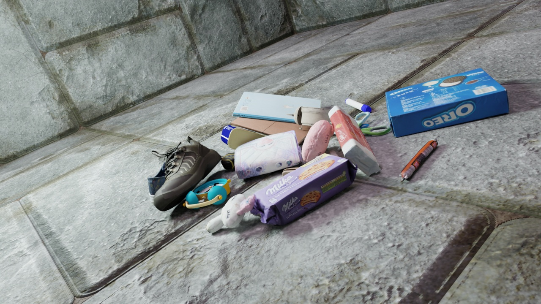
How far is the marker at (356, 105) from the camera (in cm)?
113.7
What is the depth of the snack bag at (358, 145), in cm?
84.2
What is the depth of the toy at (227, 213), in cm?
74.6
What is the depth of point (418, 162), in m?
0.730
